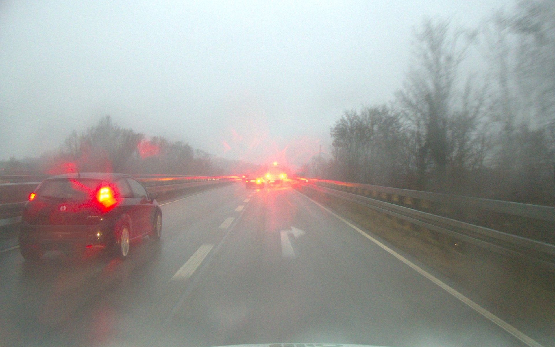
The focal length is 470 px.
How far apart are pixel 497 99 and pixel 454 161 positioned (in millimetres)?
4557

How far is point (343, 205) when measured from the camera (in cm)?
2090

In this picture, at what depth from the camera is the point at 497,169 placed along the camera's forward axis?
16760 millimetres

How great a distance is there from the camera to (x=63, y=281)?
628cm

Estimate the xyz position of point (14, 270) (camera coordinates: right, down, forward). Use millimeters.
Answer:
(-3528, 1252, 6165)

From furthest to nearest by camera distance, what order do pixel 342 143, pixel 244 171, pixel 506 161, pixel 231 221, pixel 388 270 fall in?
pixel 244 171, pixel 342 143, pixel 506 161, pixel 231 221, pixel 388 270

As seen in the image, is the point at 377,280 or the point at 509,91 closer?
the point at 377,280

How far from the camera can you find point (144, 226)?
9290 millimetres

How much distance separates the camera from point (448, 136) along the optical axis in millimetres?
20313

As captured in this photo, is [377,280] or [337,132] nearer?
[377,280]

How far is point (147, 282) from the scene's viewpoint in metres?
6.49

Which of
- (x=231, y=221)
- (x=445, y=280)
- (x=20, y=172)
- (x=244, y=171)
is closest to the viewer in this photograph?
(x=20, y=172)

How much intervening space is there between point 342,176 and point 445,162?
25001mm

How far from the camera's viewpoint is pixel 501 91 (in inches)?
669

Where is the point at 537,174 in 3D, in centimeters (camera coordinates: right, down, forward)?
(863, 11, 1576)

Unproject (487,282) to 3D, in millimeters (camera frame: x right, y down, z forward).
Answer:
(2840, 1479, 6450)

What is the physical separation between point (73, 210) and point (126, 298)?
1531 mm

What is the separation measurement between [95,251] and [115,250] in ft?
1.20

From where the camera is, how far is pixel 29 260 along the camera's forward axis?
6198 millimetres

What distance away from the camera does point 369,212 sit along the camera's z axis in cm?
1778

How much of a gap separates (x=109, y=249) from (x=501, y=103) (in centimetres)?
1474

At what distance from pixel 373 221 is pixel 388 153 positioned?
16240 mm

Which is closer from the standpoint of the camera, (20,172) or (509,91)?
(20,172)
